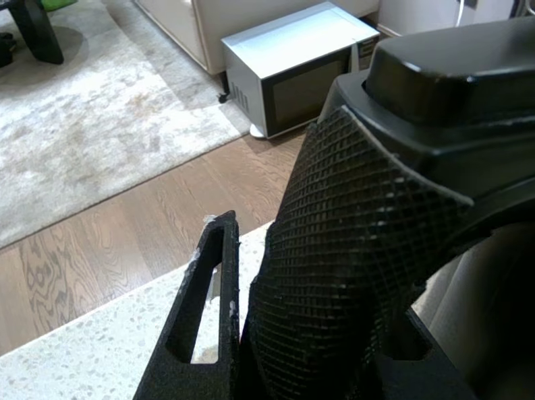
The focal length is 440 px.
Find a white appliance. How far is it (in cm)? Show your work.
Pixel: (287, 56)
Opposite edges: (230, 93), (376, 41)
Size in the image = √((376 - 230)² + (93 - 41)²) = 155 px
Actual size ≈ 59.2 cm
Depth = focal length · actual size / size in the image = 440 · 59.2 / 155 = 168.1 cm
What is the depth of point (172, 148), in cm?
180.7
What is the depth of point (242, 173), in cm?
164.2
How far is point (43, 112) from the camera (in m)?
2.118
